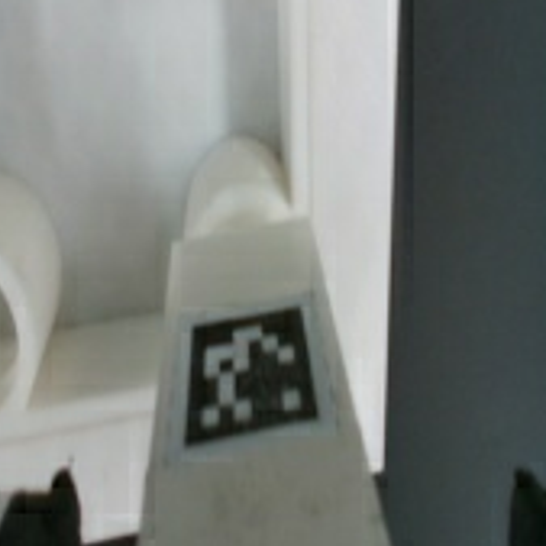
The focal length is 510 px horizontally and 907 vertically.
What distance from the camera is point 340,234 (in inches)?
5.16

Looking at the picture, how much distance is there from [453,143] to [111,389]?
110mm

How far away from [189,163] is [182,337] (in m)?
0.062

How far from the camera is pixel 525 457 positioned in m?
0.191

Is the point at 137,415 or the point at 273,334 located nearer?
the point at 273,334

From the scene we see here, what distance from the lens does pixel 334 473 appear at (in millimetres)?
72

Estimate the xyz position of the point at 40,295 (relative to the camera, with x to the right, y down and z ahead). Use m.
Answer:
(-0.062, 0.003, 0.135)

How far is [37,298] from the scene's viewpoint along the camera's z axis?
13.3 cm

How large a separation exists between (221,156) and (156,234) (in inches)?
1.03

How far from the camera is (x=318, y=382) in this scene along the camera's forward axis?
0.274 ft

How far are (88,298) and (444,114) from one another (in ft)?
0.370

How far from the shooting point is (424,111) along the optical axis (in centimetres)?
15.6

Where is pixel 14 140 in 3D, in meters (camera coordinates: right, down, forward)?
(-0.072, -0.021, 0.141)

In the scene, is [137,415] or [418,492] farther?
[418,492]

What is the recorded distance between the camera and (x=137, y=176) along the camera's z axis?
148 millimetres

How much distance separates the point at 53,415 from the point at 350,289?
81 mm

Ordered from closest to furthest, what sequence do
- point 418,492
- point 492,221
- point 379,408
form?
1. point 379,408
2. point 492,221
3. point 418,492

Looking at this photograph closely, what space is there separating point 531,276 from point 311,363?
0.119m

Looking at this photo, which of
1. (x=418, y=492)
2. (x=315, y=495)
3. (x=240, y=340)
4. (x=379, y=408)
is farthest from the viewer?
(x=418, y=492)

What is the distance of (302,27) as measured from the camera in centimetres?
11.8

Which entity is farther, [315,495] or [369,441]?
[369,441]

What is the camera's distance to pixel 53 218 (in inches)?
5.80

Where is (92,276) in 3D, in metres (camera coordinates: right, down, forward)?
(-0.054, 0.001, 0.153)
